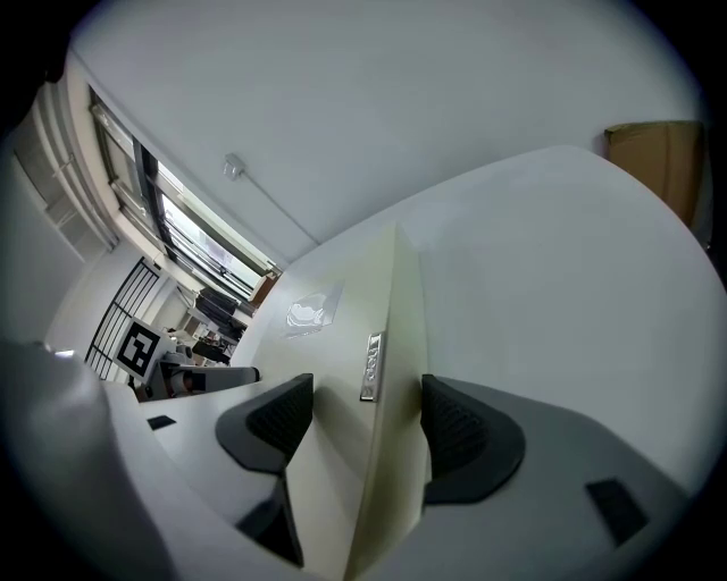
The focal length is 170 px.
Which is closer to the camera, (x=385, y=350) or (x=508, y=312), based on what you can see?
(x=385, y=350)

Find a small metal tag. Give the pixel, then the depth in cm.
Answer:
[372,364], 9.1 cm

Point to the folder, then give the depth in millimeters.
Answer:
(341, 329), 115 millimeters

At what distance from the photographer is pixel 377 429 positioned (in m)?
0.069

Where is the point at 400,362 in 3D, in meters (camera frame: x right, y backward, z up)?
(0.022, -0.096, -0.043)

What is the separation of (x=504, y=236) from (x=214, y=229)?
87.19 inches

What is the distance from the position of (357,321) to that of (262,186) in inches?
30.00

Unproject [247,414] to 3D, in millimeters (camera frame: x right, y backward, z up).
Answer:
(-43, -48, -46)

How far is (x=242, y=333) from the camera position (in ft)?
11.215

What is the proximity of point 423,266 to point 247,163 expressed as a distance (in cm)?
76.2

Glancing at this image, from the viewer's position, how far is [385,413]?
0.074 meters

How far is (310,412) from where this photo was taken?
8.9cm

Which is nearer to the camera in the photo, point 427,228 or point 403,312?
point 403,312

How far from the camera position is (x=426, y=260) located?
0.220m

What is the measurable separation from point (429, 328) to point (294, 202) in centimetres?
68.7

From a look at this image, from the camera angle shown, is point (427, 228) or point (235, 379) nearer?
point (235, 379)

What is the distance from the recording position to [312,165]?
475mm

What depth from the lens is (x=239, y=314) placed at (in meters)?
3.257

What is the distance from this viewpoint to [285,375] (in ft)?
0.396
